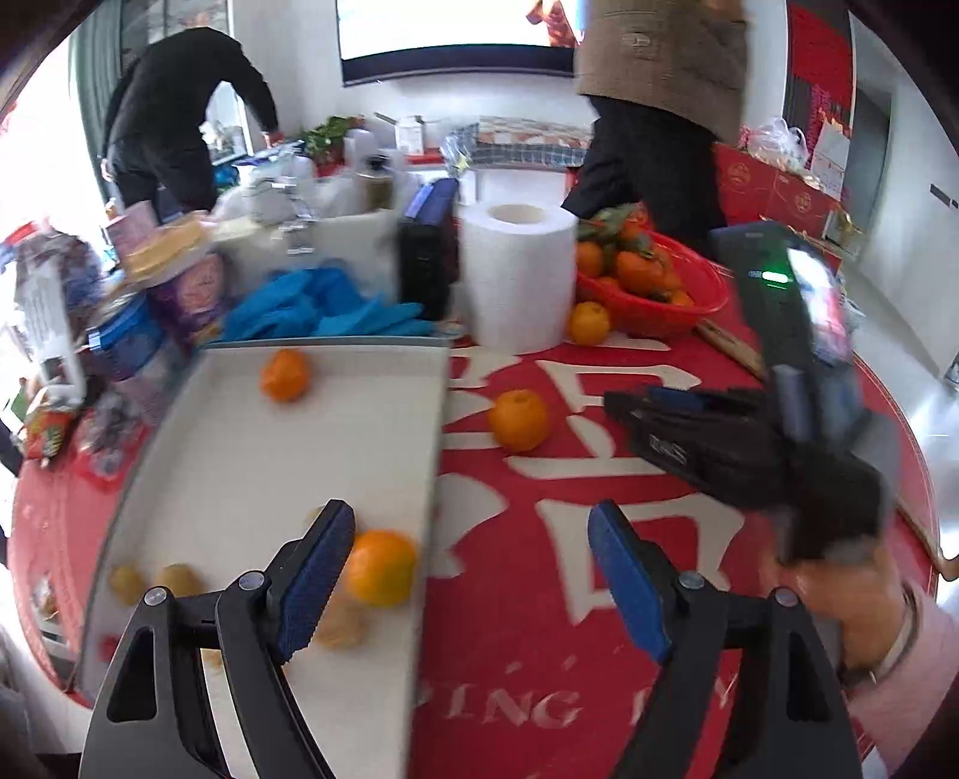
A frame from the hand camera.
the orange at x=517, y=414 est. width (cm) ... 3.4
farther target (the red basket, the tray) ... red basket
